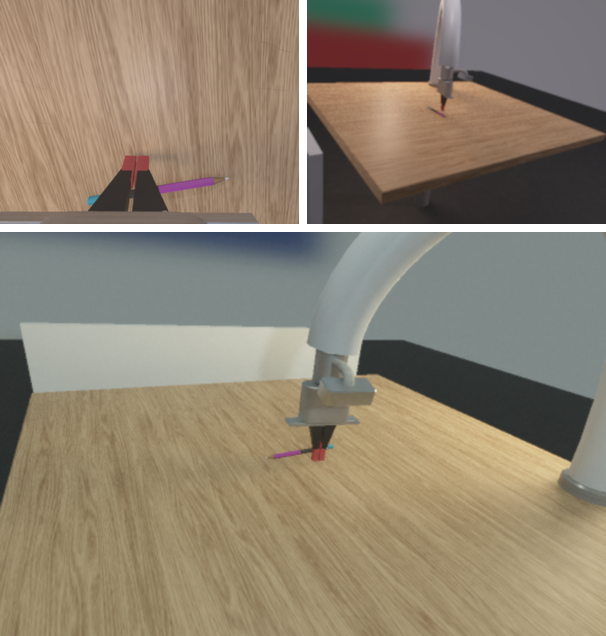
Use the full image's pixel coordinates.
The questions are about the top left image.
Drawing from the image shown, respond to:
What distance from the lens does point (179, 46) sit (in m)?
0.123

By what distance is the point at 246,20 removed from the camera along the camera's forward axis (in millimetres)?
119

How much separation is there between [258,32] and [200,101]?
0.211 ft

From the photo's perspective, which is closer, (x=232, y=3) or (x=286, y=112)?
(x=232, y=3)

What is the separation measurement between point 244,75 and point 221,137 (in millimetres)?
53

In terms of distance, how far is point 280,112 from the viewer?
0.136 metres

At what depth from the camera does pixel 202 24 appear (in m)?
0.119

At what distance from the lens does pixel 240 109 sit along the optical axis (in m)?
0.135

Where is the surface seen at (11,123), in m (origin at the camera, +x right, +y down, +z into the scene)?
(-0.114, 0.009, 0.137)

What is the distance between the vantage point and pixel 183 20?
118 millimetres

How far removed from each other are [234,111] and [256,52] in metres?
0.047

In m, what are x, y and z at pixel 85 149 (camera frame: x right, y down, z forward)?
(-0.056, 0.033, 0.143)

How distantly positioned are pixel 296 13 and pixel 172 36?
90 millimetres

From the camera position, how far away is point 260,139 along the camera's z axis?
0.142 meters

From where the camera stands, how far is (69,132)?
13.9 centimetres

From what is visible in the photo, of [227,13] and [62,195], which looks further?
[62,195]

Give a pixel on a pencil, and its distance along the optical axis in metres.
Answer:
(175, 187), 0.146 metres
